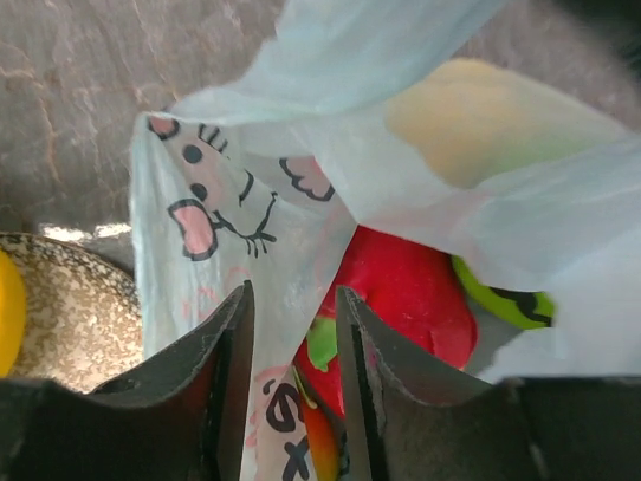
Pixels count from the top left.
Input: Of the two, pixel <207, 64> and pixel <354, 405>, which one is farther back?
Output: Pixel <207, 64>.
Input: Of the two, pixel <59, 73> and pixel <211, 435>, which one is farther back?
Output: Pixel <59, 73>.
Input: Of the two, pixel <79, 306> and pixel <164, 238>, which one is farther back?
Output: Pixel <79, 306>.
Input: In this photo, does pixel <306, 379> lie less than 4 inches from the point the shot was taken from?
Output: no
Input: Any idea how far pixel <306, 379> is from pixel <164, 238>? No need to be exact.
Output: Roughly 4 inches in a straight line.
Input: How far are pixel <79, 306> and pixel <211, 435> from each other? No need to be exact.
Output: It comes to 9 inches.
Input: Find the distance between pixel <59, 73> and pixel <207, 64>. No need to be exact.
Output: About 4 inches apart.
